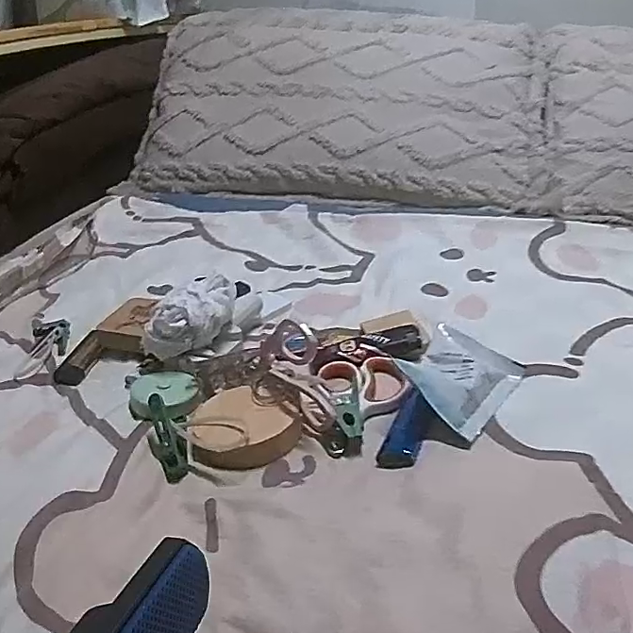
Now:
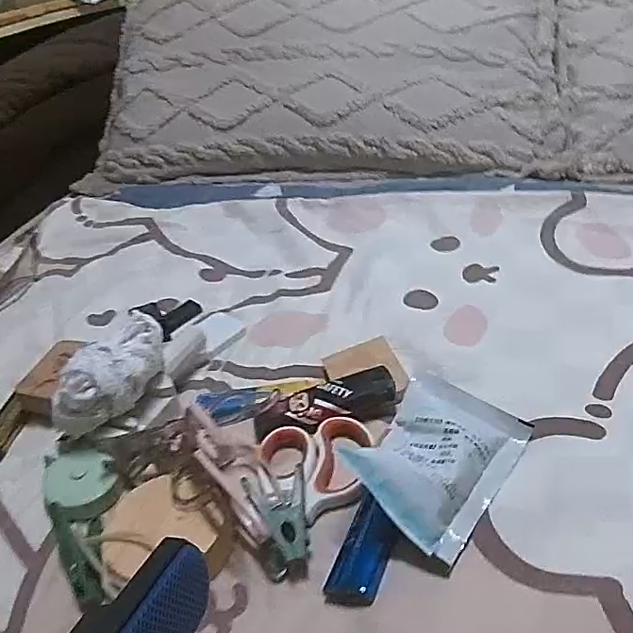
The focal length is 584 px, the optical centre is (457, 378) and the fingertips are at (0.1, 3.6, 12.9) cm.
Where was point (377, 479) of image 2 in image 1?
[420, 380]
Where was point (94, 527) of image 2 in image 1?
[180, 421]
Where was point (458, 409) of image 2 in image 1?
[471, 351]
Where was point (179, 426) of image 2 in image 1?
[256, 352]
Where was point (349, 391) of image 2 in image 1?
[387, 340]
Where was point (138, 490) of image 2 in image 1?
[219, 395]
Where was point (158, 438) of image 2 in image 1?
[238, 360]
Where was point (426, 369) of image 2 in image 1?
[446, 328]
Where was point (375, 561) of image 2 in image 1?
[415, 439]
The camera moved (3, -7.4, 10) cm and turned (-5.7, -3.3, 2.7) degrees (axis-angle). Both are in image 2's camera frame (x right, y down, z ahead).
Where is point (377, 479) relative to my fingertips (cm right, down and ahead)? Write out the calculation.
In image 1: (420, 380)
Lens distortion: small
With the camera's turn undone = (420, 380) rotated by (5.7, 3.3, -2.7) degrees = (452, 323)
Parallax in y = 323 - 479 = -156 px
Pixels from centre = 323 - 378 = -55 px
Depth = (focal length * move down - pixels from centre * move ahead) / parallax = (584 * (-7.4) - (-55) * 10) / (-156) = (-4321.6 - (-550)) / (-156) = -3771.6 / (-156) = 24.2 cm
Right of the camera = (x - centre x) * depth / focal length = (377 - 457) * 24.2 / 584 = -3.3 cm
Down from the camera = (y - centre y) * depth / focal length = (479 - 378) * 24.2 / 584 = 4.2 cm
From the fingertips = (right, down, depth) - fingertips = (-3.3, 4.2, 24.2) - (0.1, 3.6, 12.9) = (-3.4, 0.6, 11.3) cm
Between the fingers? no
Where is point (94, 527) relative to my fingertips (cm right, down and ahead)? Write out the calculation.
In image 1: (180, 421)
Lens distortion: too large to triangulate
Depth by eye: about 25.3 cm
Right of the camera: about -18.8 cm
Down from the camera: about 7.8 cm
From the fingertips = (right, down, depth) - fingertips = (-18.8, 7.8, 25.3) - (0.1, 3.6, 12.9) = (-18.9, 4.2, 12.4) cm
Between the fingers? no
